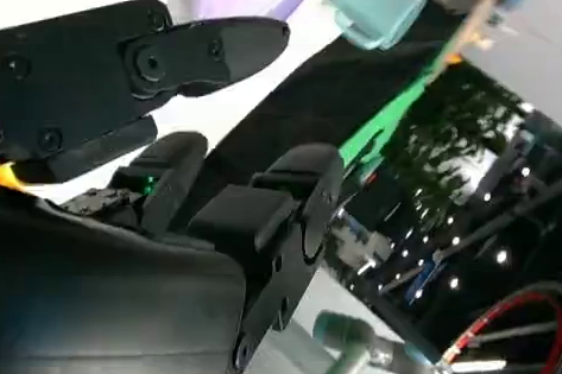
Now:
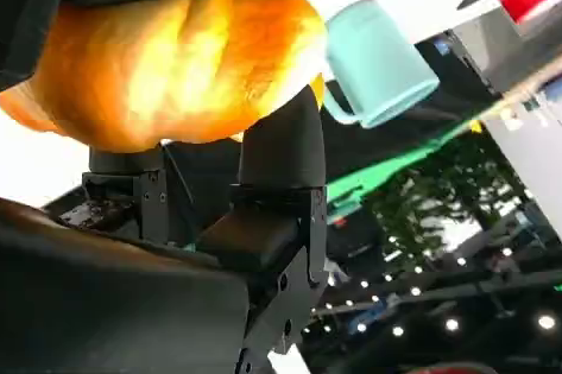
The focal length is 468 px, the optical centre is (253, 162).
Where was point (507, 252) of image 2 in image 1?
[526, 171]
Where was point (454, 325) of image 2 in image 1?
[504, 257]
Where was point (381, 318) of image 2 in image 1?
[434, 278]
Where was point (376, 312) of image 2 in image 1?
[426, 274]
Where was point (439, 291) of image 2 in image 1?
[477, 232]
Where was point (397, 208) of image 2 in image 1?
[410, 164]
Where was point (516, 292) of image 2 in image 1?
[549, 205]
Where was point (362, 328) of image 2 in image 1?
[419, 294]
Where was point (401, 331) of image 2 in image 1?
[456, 282]
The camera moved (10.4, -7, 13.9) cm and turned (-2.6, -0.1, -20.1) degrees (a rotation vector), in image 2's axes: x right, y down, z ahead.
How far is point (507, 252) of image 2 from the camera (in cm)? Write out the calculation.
Same point in image 1: (526, 171)
Lens distortion: small
Corrected for the turn = (526, 171) rotated by (2.6, 0.1, 20.1) degrees = (510, 243)
Shift in y = 243 - 252 = -9 px, too small to triangulate
Estimated depth ~ 469.5 cm
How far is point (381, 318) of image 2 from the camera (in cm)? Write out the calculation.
Same point in image 1: (434, 278)
Lens distortion: small
Corrected for the turn = (434, 278) rotated by (2.6, 0.1, 20.1) degrees = (386, 311)
Shift in y = 311 - 318 = -7 px, too small to triangulate
Estimated depth ~ 541.5 cm
